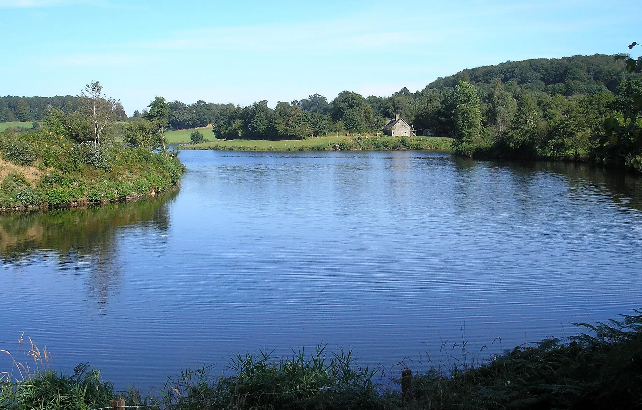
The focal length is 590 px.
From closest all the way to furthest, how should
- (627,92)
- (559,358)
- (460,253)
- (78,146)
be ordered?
(559,358)
(460,253)
(78,146)
(627,92)

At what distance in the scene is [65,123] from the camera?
32937mm

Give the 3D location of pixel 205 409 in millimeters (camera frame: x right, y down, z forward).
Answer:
(-1039, 1829, 5313)

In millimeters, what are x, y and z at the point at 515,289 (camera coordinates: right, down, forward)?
(3688, 1595, 11160)

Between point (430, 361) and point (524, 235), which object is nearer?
point (430, 361)

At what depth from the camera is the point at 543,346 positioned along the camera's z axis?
6458 millimetres

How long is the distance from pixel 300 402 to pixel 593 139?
3487 mm

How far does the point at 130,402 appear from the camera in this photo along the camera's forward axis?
5598 mm

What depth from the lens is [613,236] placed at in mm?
16237

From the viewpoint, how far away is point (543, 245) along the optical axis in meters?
15.4

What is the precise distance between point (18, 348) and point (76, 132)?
25.4 meters

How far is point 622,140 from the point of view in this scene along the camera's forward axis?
15.6 ft

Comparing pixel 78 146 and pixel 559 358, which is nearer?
pixel 559 358

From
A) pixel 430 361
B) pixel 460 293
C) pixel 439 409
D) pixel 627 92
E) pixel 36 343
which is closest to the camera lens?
pixel 439 409

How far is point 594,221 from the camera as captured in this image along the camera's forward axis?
18.9 m

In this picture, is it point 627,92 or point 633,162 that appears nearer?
point 633,162

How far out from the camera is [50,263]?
1420 centimetres

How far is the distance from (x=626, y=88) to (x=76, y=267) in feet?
145

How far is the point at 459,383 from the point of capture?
5821 mm

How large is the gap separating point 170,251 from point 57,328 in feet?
20.6

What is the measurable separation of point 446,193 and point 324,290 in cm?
1865

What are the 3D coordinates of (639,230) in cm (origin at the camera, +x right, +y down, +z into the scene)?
(919, 75, 1695)

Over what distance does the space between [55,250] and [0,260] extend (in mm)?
1448
